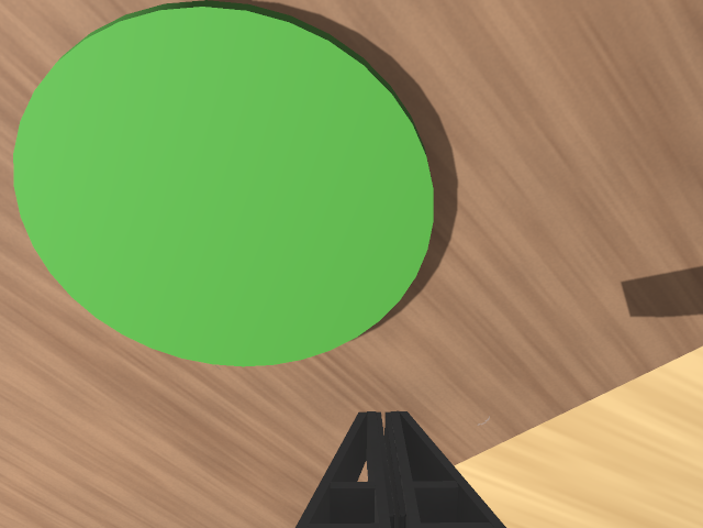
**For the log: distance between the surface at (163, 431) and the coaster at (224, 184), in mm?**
89 mm

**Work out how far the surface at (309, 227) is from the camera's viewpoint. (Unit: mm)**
154 mm

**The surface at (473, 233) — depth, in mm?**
160 mm

